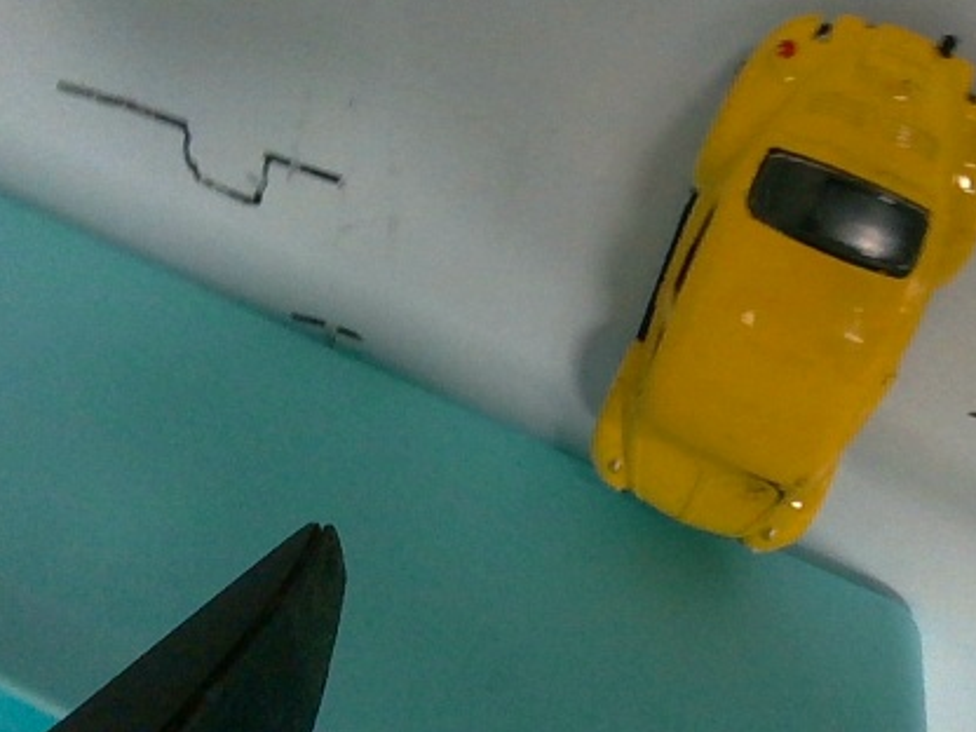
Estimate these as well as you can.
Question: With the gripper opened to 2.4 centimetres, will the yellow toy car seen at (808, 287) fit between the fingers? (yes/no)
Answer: No

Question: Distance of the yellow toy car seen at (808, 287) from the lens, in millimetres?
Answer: Around 141 millimetres

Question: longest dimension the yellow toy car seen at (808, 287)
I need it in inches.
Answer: Around 3.8 inches

